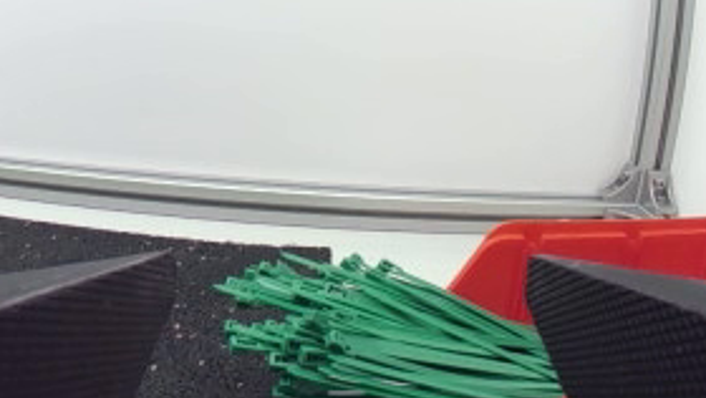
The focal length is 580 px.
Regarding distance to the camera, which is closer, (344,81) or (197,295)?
(197,295)

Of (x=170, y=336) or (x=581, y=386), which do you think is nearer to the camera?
(x=581, y=386)

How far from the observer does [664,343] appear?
0.06 meters

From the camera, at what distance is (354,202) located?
1.998 feet

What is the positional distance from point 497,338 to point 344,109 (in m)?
0.37

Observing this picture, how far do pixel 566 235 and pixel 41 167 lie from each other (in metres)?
0.56

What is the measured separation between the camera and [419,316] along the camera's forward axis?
0.29 metres

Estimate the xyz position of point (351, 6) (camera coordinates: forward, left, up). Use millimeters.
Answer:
(578, 1, 202)

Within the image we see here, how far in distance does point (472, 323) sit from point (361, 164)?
1.157 feet

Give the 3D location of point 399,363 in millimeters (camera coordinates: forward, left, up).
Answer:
(254, -21, -76)

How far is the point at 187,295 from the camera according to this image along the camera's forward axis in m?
0.43

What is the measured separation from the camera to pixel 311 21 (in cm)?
58.3

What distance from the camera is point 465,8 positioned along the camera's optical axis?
0.58m

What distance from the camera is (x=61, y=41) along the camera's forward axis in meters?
0.58

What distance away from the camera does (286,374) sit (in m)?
0.24

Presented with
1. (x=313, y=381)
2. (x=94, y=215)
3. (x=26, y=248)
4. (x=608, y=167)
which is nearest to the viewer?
(x=313, y=381)

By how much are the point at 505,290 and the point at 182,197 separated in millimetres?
393

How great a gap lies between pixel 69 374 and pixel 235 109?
0.56m

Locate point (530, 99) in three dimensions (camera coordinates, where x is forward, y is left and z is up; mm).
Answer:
(617, -200, 109)

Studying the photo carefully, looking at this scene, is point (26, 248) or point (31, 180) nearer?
point (26, 248)

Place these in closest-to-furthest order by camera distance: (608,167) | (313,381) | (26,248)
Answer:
1. (313,381)
2. (26,248)
3. (608,167)

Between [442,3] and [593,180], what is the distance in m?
0.28

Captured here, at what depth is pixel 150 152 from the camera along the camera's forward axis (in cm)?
63.0
